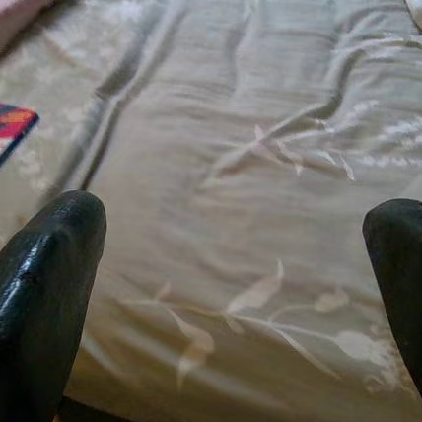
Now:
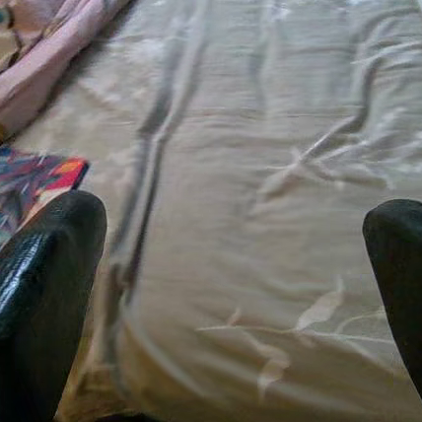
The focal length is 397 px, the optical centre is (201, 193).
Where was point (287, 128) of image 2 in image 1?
[254, 106]
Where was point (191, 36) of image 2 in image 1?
[172, 4]
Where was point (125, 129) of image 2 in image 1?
[84, 87]
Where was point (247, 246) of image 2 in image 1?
[191, 221]
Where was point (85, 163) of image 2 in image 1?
[33, 115]
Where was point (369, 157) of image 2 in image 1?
[333, 145]
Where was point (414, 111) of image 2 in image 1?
[386, 106]
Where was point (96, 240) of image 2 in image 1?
on the gripper
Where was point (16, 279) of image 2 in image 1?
on the gripper
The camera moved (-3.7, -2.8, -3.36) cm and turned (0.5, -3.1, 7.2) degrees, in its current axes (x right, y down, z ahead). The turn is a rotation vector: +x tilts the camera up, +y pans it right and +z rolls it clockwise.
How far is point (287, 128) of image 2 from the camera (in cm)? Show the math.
Match in image 1: (254, 106)
Lens distortion: small
Without the rotation = (254, 106) rotated by (-0.5, 3.1, -7.2) degrees = (265, 102)
Parallax in y = 102 − 128 = -26 px
Pixels from centre = 102 − 193 = -91 px
Depth = (focal length × move down − pixels from centre × move ahead) ÷ parallax = (397 × (-2.8) − (-91) × (-3.36)) ÷ (-26) = (-1111.6 − 305.76) ÷ (-26) = -1417.36 ÷ (-26) = 54.5 cm
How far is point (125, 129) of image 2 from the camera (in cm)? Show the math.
Match in image 1: (84, 87)
Lens distortion: small
Without the rotation = (84, 87) rotated by (-0.5, 3.1, -7.2) degrees = (95, 106)
Parallax in x = 95 − 125 = -30 px
Pixels from centre = 95 − 201 = -106 px
Depth = (focal length × move right − pixels from centre × move ahead) ÷ parallax = (397 × (-3.7) − (-106) × (-3.36)) ÷ (-30) = (-1468.9 − 356.16) ÷ (-30) = -1825.06 ÷ (-30) = 60.8 cm
